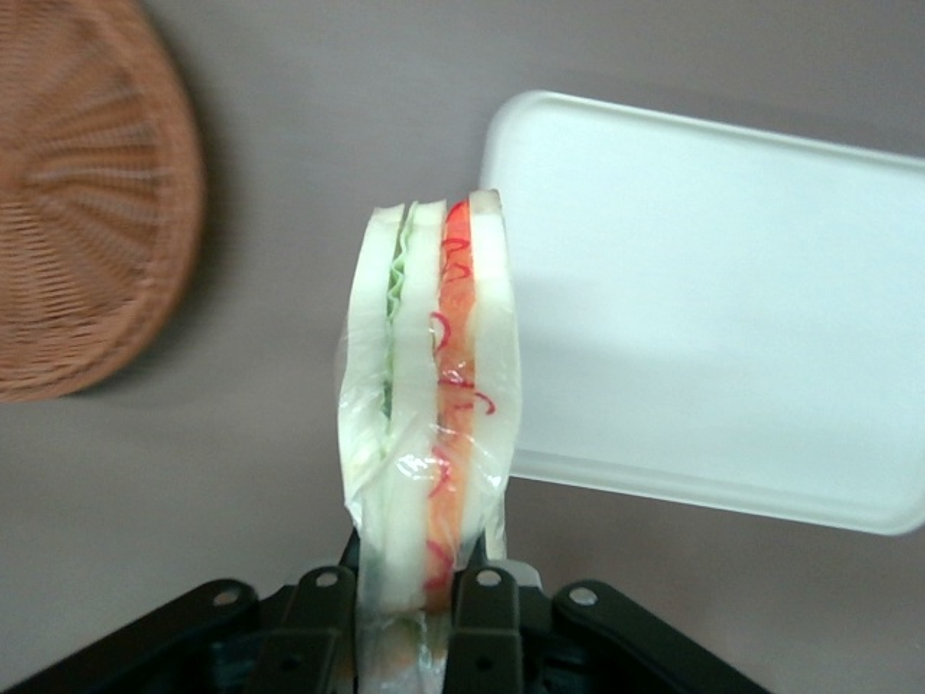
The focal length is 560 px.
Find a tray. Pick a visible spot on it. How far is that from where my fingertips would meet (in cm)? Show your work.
Where the fingertips would meet: pixel (424, 534), depth ~ 16.3 cm
Tray: pixel (707, 297), depth ~ 39.4 cm
Forward = object depth - fingertip depth = 39.4 - 16.3 = 23.1 cm
Right of the fingertips ~ 18.2 cm
Down from the fingertips ~ -9.3 cm
Total distance = sqrt(forward**2 + right**2 + down**2) = sqrt(23.1**2 + 18.2**2 + (-9.3)**2) = 30.8 cm
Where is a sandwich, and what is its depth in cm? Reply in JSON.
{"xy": [432, 420], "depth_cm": 13.5}
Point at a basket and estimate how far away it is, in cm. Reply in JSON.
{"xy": [72, 204], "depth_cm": 37.2}
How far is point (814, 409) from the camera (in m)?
0.412
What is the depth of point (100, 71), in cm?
35.1
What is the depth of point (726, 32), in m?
0.354
